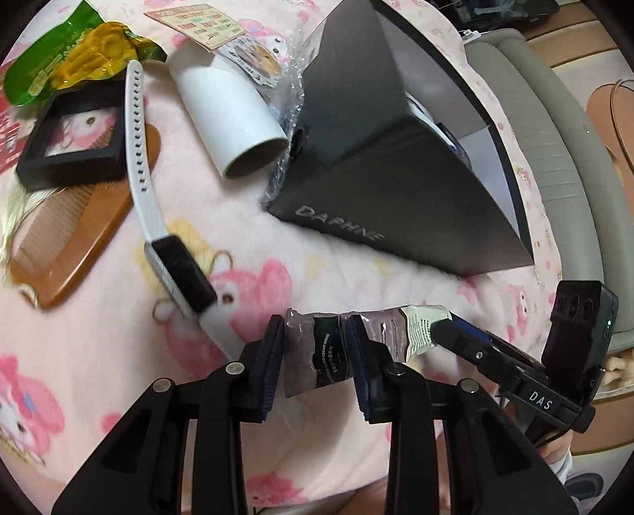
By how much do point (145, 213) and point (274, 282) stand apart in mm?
82

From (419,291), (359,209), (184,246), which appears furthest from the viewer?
(419,291)

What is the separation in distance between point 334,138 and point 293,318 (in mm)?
88

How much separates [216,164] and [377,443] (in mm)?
224

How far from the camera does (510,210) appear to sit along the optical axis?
0.857 feet

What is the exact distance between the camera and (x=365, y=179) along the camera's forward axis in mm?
112

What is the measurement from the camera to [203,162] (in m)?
0.127

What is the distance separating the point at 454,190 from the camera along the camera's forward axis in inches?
4.28

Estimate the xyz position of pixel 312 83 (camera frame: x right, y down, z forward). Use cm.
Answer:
(-0.3, -12.3, 14.3)

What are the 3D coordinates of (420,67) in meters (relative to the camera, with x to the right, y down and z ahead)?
(0.132, -0.239, 0.221)

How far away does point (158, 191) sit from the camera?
0.110 metres

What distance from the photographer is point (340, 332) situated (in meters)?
0.122

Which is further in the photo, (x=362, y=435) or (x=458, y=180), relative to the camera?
(x=362, y=435)

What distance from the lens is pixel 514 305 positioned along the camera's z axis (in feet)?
0.897

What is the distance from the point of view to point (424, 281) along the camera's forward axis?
0.230 meters

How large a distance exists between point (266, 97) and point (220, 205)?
0.269ft

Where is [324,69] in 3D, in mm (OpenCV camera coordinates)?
(5, -128, 132)

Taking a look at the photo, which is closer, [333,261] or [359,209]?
[359,209]

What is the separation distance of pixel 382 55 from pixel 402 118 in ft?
0.159

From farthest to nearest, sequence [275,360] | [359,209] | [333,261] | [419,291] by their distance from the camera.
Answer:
[419,291] → [333,261] → [359,209] → [275,360]

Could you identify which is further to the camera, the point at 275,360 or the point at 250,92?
the point at 250,92

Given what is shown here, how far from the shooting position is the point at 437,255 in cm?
21.1
